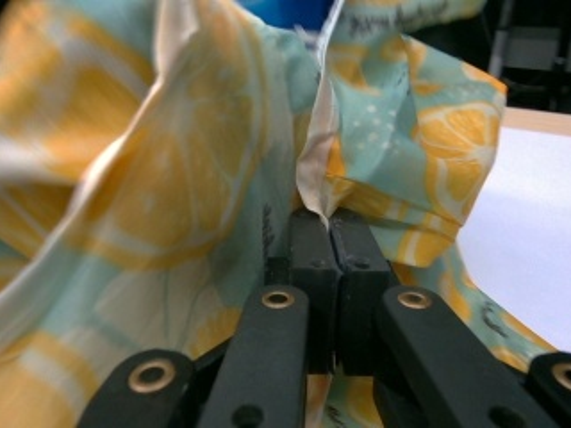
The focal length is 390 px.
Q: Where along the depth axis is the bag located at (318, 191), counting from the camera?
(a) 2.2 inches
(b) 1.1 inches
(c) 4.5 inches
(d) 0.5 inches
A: (c)
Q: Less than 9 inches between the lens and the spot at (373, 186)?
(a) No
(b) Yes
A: (b)
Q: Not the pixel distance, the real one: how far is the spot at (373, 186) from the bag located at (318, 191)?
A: 0.6 inches
